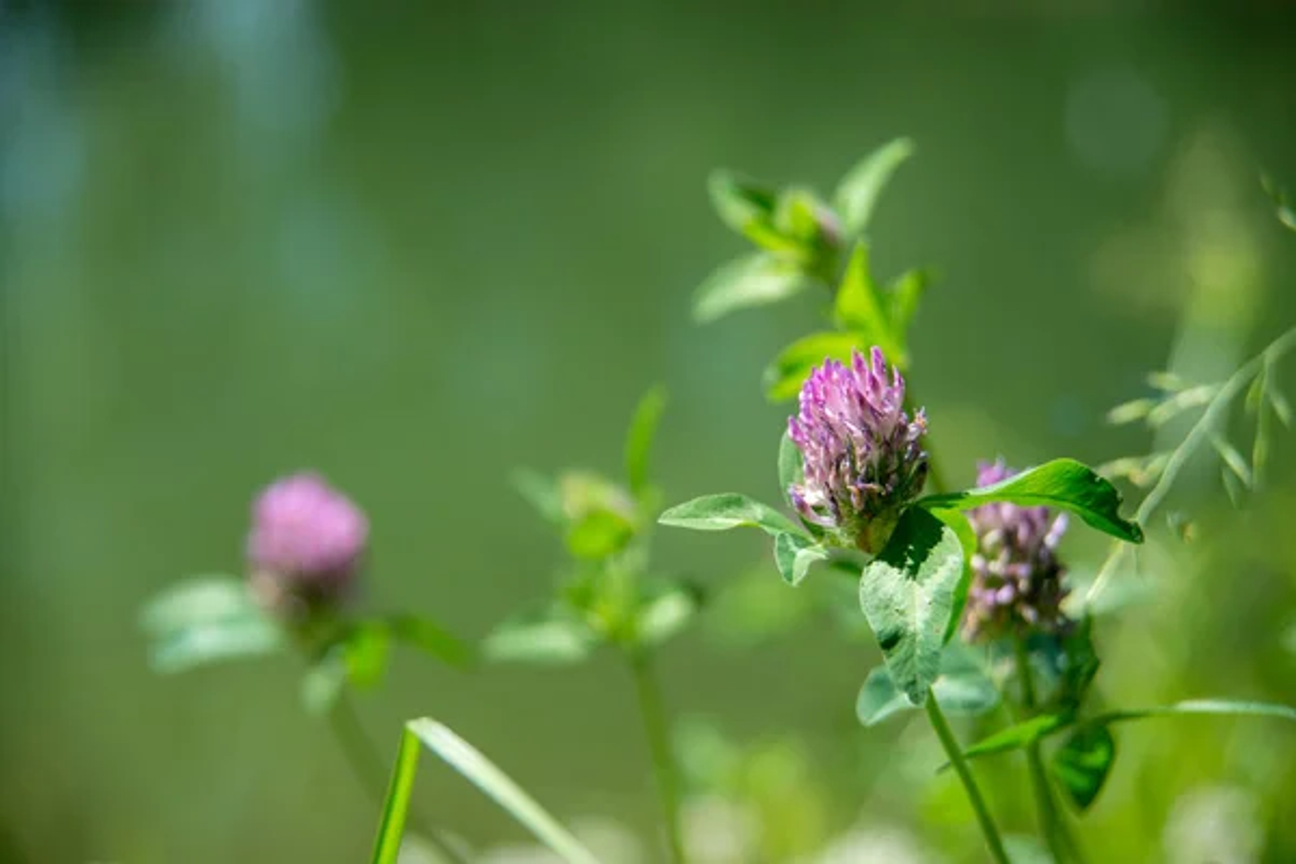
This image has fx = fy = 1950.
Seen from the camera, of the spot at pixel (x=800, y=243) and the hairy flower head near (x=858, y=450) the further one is the spot at pixel (x=800, y=243).
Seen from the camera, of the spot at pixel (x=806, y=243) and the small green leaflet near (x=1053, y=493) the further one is the spot at pixel (x=806, y=243).
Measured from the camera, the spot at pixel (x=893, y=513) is 25 centimetres away.
